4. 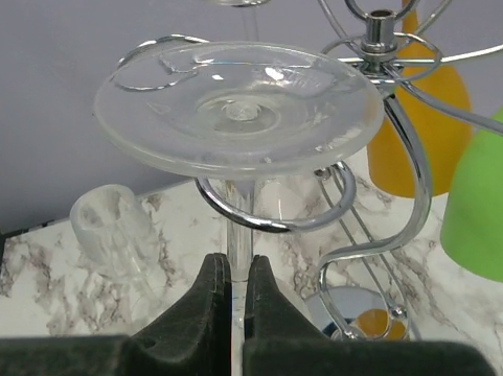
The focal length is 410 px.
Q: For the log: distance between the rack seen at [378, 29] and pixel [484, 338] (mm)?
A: 361 mm.
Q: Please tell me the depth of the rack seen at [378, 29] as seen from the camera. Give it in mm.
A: 190 mm.
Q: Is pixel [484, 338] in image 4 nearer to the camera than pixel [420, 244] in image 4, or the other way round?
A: Pixel [484, 338] in image 4.
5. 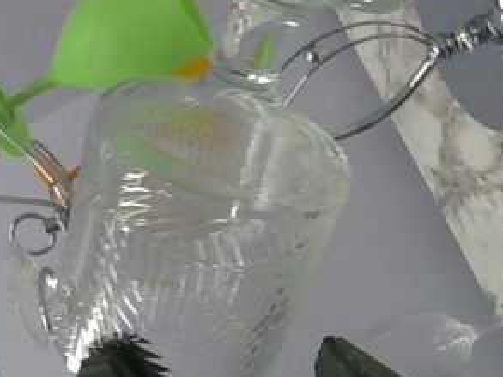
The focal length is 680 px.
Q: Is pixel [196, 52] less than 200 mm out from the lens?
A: Nope.
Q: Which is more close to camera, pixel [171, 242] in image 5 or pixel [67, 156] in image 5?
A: Pixel [171, 242] in image 5.
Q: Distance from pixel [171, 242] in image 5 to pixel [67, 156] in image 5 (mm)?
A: 829 mm.
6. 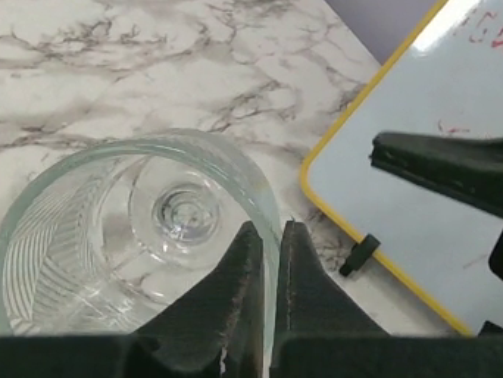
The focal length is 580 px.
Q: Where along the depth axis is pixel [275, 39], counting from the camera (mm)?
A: 664 mm.
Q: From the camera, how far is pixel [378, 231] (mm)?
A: 471 mm.
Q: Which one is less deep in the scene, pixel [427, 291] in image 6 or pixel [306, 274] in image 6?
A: Pixel [306, 274] in image 6.
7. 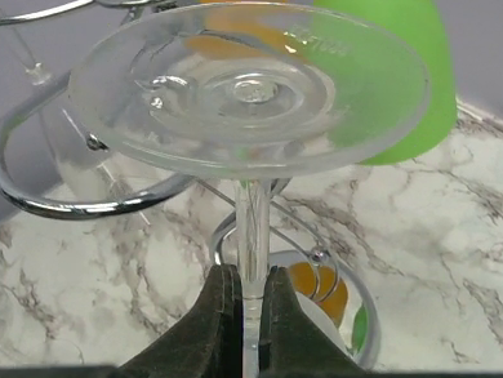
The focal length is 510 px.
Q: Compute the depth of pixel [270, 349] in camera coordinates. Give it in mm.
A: 83 mm.
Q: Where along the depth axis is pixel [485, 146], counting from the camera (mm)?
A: 513 mm.
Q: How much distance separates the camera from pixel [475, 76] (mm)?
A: 537 mm.
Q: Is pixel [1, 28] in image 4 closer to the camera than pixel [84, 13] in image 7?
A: Yep.
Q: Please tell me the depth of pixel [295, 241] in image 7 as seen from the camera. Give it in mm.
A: 486 mm.
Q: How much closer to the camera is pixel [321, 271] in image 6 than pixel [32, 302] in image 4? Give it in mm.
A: 407 mm.
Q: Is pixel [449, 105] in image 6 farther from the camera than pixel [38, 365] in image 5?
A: Nope.
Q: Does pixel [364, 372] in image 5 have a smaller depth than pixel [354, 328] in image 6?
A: Nope.
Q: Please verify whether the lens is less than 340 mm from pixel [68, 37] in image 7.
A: Nope.
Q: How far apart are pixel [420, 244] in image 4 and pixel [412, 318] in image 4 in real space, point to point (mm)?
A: 110 mm.
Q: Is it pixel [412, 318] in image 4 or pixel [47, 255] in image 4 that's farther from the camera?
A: Pixel [47, 255] in image 4.
